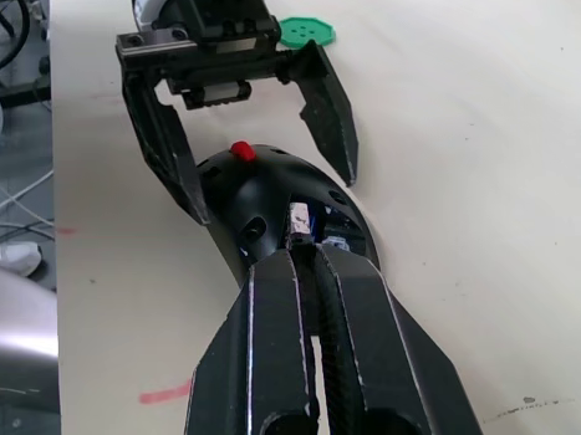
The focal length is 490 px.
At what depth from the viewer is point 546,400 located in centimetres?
17.0

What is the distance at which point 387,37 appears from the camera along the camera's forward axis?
14.49 inches

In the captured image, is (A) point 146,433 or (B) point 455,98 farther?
(B) point 455,98

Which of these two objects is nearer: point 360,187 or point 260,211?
point 260,211

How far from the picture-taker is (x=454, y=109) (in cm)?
29.9

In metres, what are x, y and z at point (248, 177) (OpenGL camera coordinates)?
(-0.017, 0.017, -0.201)

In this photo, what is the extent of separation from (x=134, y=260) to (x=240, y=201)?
2.06 inches

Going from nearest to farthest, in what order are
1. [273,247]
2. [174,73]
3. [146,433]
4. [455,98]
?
1. [146,433]
2. [273,247]
3. [174,73]
4. [455,98]

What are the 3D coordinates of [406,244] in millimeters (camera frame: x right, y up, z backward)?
(51, -12, -219)

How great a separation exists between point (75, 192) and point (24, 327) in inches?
8.38

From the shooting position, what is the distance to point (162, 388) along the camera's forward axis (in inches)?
6.46

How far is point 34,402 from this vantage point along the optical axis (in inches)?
15.97

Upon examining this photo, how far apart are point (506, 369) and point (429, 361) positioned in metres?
0.13

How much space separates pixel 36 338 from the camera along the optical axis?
0.38m

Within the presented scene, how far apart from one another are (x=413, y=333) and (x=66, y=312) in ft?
0.51

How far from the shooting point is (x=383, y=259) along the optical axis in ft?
0.70

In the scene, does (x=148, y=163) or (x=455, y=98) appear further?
(x=455, y=98)

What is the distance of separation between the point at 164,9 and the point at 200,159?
72mm

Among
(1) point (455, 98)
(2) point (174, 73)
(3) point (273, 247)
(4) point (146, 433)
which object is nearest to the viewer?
(4) point (146, 433)

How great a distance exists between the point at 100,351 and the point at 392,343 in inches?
5.43

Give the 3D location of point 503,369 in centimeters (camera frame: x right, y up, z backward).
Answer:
(7.6, -5.5, -17.7)

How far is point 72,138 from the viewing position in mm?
257

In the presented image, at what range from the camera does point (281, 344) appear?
64 mm
